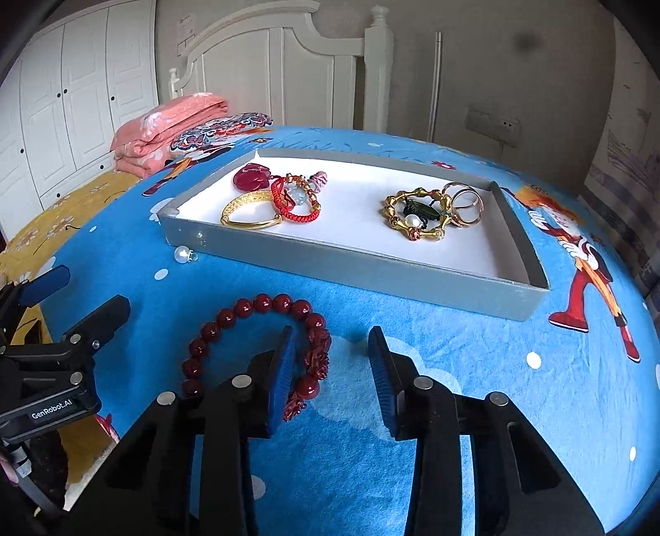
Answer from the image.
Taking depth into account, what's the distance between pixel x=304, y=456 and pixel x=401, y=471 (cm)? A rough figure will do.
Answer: 4 cm
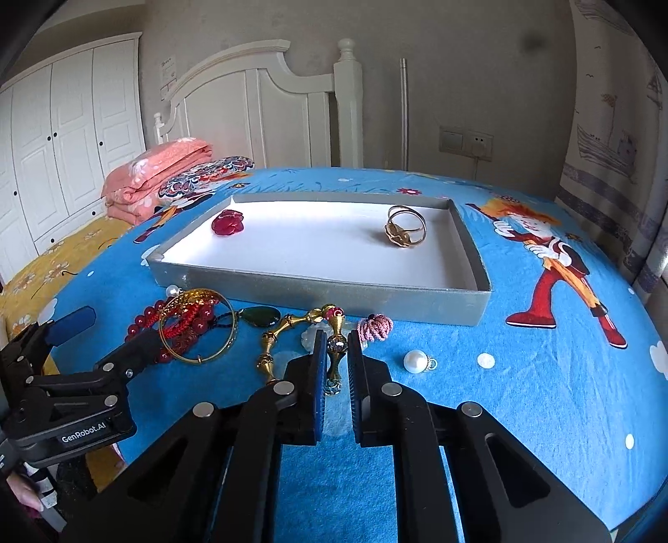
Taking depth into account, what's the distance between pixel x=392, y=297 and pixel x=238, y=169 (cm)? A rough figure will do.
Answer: 79 cm
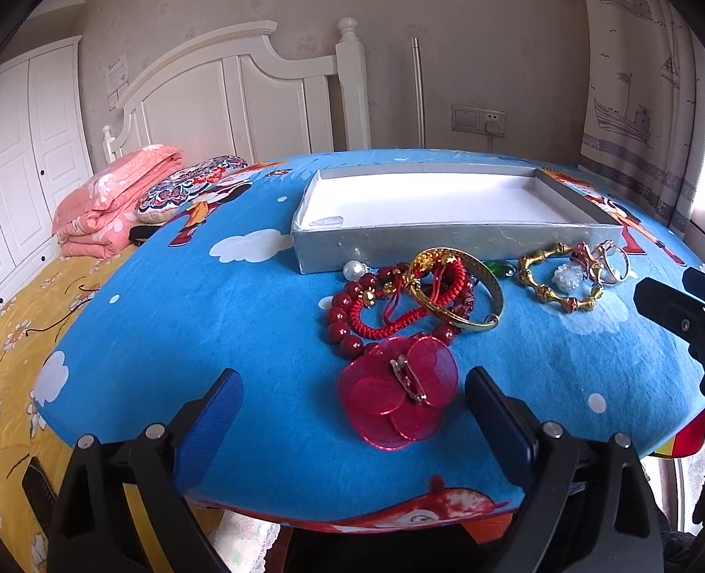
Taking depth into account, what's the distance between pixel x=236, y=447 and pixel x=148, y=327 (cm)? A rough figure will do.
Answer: 12 cm
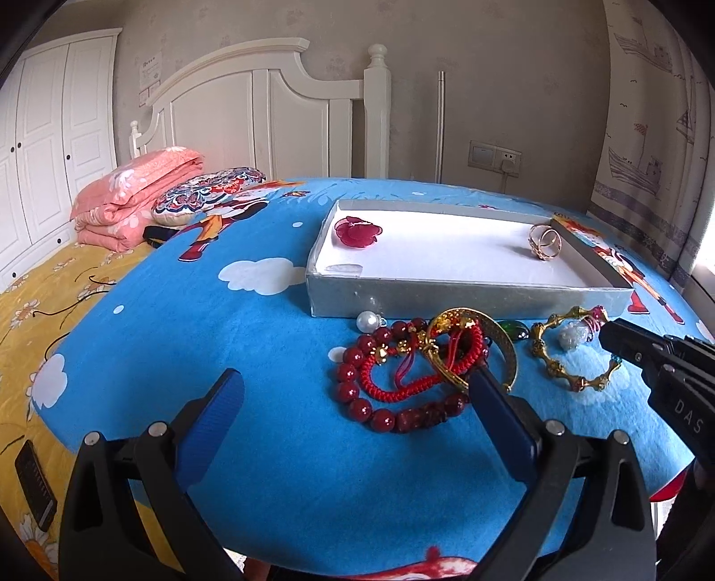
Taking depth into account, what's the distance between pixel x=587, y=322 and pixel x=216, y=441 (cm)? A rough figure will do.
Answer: 24 cm
